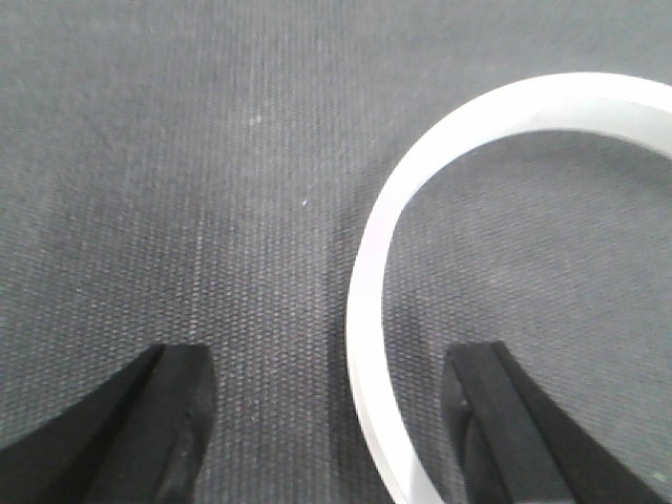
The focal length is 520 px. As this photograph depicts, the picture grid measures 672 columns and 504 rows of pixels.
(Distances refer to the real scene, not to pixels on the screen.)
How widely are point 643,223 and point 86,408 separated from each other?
0.620 feet

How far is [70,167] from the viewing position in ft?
0.57

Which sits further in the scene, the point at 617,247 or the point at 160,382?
the point at 617,247

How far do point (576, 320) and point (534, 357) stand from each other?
0.80 inches

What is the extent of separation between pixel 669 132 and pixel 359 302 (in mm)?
132

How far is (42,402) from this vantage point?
14.7 cm

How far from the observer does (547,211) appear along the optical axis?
18.7 centimetres

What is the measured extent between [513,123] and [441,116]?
1.09 inches

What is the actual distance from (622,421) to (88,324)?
16.6 cm

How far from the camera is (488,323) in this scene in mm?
169

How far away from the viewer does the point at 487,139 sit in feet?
0.60

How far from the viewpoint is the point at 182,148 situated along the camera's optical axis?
0.18 m

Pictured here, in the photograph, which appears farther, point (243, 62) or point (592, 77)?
point (243, 62)

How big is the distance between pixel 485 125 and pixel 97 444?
0.480ft

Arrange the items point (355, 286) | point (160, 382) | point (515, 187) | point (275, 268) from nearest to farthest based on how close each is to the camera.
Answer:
point (160, 382)
point (355, 286)
point (275, 268)
point (515, 187)

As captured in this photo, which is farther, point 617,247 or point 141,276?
point 617,247

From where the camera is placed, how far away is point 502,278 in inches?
6.90

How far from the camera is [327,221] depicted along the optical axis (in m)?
0.18

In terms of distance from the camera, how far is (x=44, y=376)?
0.15 metres

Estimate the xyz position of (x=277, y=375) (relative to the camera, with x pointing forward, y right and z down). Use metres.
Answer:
(0.157, -0.014, 0.044)

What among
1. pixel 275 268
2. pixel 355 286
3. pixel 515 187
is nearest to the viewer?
pixel 355 286

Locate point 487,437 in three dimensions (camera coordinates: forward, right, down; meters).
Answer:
(0.079, 0.025, 0.032)

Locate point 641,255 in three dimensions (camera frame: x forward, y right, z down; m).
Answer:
(0.184, 0.112, 0.009)
